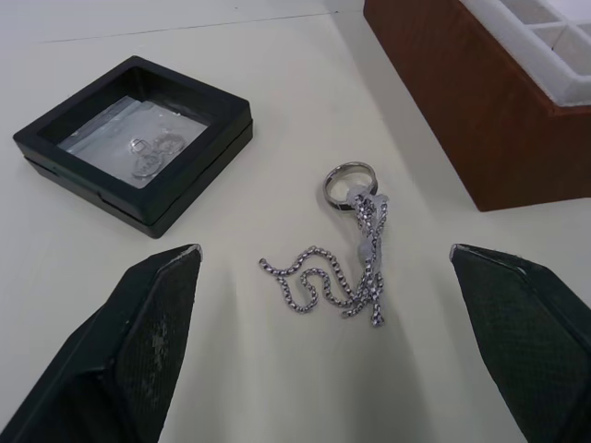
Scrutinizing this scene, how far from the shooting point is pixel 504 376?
7.7 centimetres

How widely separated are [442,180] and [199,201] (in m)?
0.11

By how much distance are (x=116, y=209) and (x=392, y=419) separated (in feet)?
0.39

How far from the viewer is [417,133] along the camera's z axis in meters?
0.18

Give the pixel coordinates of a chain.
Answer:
(377, 284)

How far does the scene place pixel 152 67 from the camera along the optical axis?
17.3 cm

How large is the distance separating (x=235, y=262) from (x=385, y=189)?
0.239 feet

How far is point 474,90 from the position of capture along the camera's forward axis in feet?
0.47

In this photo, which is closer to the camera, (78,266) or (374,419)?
(374,419)

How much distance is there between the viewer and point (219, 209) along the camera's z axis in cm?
15.4

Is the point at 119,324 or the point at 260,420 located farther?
the point at 260,420

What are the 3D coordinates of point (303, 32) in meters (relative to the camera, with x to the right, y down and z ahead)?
(0.006, -0.124, 0.238)

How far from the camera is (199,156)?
14.5 centimetres

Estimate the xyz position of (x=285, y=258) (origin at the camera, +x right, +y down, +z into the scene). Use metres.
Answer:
(-0.003, 0.014, 0.140)

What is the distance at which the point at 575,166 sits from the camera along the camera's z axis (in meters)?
0.14

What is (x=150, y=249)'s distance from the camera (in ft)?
0.46

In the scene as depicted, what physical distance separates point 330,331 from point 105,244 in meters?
0.09

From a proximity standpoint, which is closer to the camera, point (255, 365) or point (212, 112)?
point (255, 365)
